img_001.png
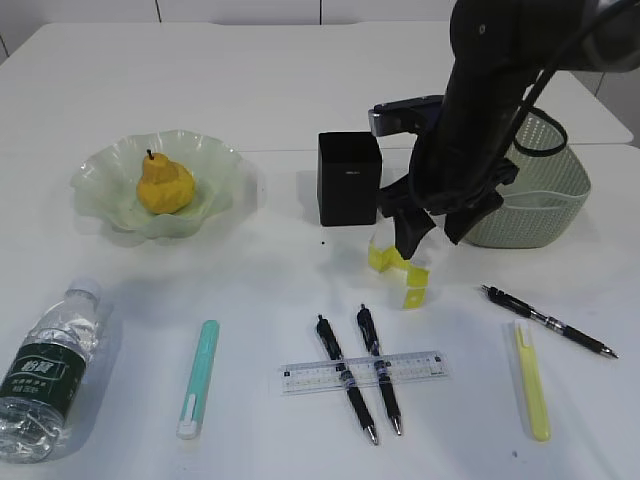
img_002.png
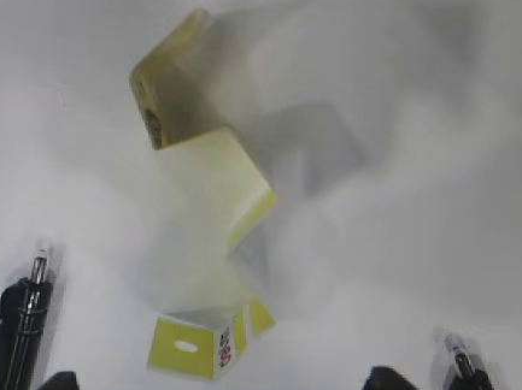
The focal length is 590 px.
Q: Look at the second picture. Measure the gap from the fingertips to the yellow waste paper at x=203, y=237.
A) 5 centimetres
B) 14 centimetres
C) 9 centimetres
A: C
